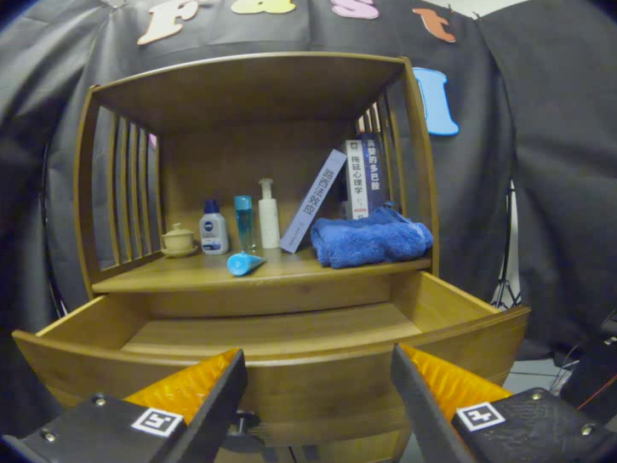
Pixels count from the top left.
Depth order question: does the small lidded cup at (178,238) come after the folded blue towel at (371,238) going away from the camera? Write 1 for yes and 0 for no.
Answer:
1
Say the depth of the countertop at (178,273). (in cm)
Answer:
43cm from the camera.
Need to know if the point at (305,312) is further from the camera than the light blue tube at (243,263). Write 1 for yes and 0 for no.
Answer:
1
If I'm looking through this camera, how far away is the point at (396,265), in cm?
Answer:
About 39cm.
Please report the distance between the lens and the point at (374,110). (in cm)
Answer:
Around 57cm.
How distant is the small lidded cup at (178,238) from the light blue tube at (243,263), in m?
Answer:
It's about 0.29m.
